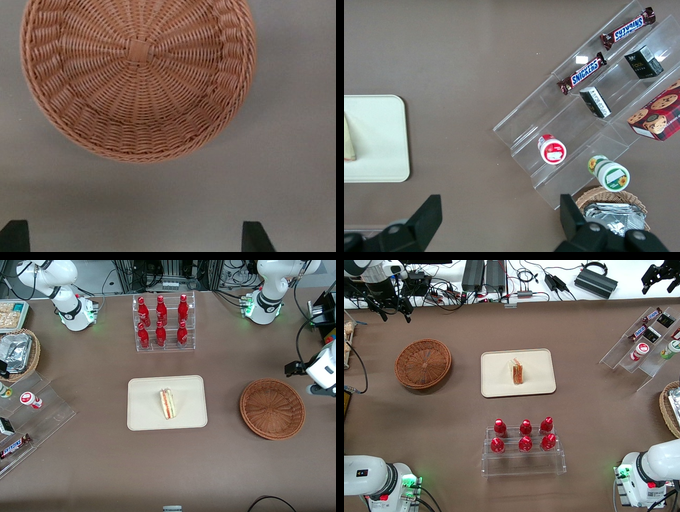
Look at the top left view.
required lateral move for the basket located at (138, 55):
left
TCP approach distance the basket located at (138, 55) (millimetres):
341
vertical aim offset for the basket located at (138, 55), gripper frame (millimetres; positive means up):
72
